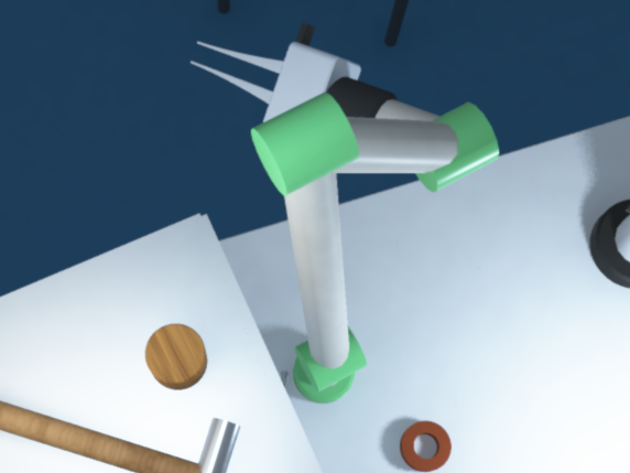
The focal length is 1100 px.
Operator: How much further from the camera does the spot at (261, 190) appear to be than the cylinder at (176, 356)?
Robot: 1.37 m, approximately.
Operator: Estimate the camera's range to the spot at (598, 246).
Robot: Estimated at 1.44 m.
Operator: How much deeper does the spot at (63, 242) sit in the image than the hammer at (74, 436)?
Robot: 1.32 m behind.
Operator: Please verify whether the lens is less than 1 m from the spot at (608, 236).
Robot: no
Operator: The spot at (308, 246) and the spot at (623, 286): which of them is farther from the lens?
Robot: That's the spot at (623, 286).
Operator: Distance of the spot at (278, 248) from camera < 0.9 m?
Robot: no
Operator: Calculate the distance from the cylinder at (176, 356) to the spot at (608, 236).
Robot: About 0.70 m.
